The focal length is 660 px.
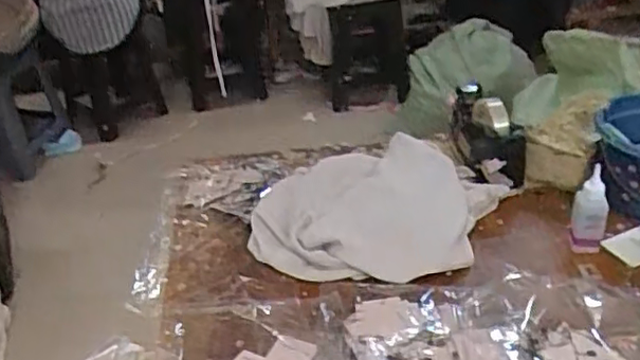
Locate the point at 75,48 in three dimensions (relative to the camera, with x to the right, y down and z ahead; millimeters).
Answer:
(-947, -511, 2507)

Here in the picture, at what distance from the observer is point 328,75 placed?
2.768 m

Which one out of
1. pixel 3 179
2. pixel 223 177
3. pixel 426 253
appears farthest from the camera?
pixel 3 179

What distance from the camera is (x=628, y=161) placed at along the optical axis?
929 mm

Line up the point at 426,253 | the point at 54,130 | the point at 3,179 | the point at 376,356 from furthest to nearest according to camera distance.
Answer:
1. the point at 54,130
2. the point at 3,179
3. the point at 426,253
4. the point at 376,356

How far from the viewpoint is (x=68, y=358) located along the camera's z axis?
2.026 m

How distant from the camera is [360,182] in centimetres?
102.4

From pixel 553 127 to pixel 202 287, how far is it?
2.142ft

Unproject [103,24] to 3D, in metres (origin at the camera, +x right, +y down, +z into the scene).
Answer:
(-0.809, -0.578, 2.416)

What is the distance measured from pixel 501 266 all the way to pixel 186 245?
458 mm

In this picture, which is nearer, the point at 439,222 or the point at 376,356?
the point at 376,356

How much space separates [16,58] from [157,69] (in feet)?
1.838

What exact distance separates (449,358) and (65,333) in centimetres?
161.1

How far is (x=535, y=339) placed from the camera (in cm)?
78.9

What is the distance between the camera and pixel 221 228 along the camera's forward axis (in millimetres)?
1009

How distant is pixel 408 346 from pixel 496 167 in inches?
14.36

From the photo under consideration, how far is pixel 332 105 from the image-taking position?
2.844 meters

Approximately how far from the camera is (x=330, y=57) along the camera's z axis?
8.796 feet

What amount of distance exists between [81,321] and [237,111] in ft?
3.423

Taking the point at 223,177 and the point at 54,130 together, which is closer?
the point at 223,177

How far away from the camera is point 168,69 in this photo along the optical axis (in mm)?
2750

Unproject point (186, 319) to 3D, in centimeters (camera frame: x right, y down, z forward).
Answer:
(-16.8, 17.5, 82.4)

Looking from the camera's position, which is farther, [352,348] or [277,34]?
[277,34]
